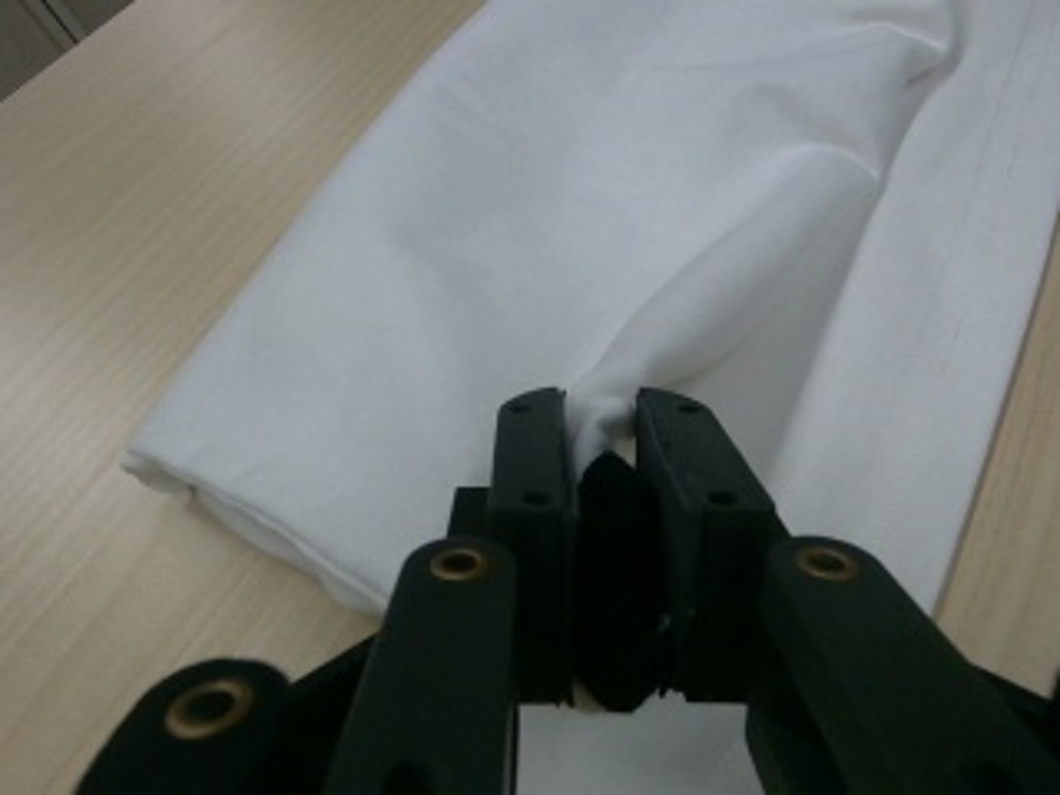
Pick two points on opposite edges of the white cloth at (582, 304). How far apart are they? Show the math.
Actual size: about 21.0 cm
Edges: (233, 304), (1028, 304)
Size in pixels = 1028 - 233 = 795 px
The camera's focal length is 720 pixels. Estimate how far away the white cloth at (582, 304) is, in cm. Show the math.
Depth = focal length * actual size / size in pixels = 720 * 21.0 / 795 = 19.0 cm
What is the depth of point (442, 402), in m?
0.18
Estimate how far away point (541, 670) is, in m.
0.08
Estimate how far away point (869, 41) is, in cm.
21.1
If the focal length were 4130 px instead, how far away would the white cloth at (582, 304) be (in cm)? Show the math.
Depth = focal length * actual size / size in pixels = 4130 * 21.0 / 795 = 109.1 cm
